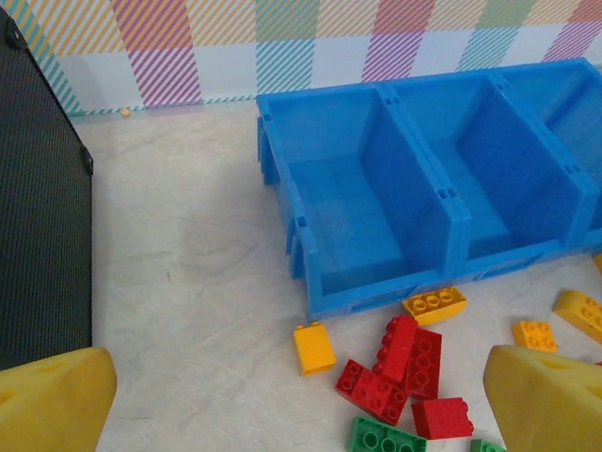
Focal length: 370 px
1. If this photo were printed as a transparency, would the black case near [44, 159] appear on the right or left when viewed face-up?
left
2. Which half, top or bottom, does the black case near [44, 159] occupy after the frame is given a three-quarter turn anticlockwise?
top
